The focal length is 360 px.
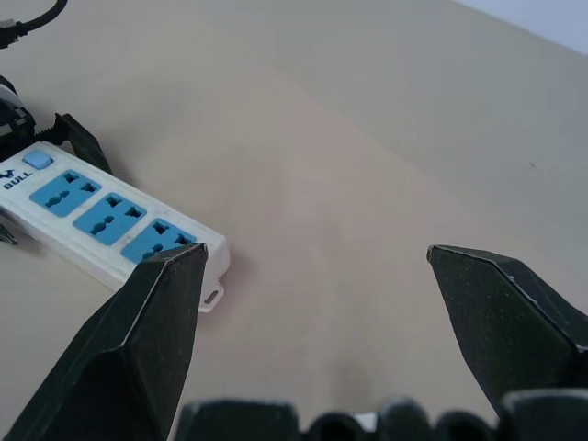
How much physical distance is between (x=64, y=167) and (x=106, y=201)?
0.05 m

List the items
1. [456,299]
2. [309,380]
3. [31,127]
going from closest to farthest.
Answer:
[456,299]
[309,380]
[31,127]

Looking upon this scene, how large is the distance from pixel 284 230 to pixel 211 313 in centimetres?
8.1

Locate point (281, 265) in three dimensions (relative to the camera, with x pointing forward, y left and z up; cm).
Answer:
(25.0, 0.5, -3.1)

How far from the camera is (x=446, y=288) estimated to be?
3.72 inches

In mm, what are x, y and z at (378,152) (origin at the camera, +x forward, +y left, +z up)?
(334, -82, 62)

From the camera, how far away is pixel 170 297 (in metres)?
0.07

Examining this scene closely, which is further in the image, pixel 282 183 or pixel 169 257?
pixel 282 183

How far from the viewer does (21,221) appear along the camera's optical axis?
229 mm

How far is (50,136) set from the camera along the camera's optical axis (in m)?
0.27

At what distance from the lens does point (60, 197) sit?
9.13 inches

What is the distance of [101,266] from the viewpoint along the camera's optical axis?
206mm

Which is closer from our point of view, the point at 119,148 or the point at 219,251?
the point at 219,251

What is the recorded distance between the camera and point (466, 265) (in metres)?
0.08

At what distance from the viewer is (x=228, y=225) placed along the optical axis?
0.27 m

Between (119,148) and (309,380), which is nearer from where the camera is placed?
(309,380)

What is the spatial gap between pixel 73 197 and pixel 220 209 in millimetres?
99

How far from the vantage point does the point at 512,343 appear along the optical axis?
69mm

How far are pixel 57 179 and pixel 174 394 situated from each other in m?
0.22

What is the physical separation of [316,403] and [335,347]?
0.03 m

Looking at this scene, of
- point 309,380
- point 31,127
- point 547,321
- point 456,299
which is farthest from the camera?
point 31,127

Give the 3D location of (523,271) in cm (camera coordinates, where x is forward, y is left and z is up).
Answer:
(7.1, -4.6, -1.0)

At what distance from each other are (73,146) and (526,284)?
30.4 cm
